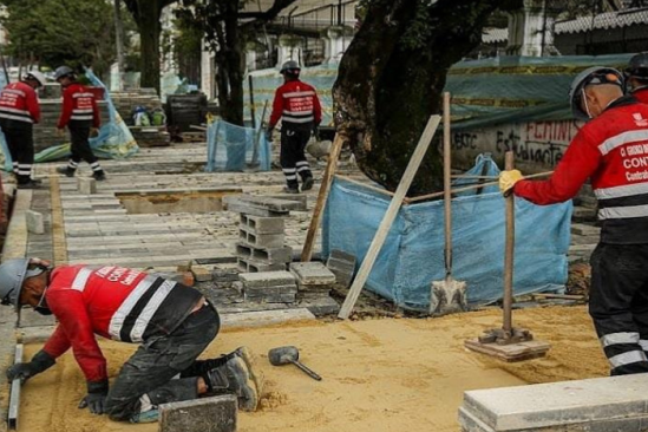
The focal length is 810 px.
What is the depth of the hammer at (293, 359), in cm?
519.5
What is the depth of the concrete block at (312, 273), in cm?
679.3
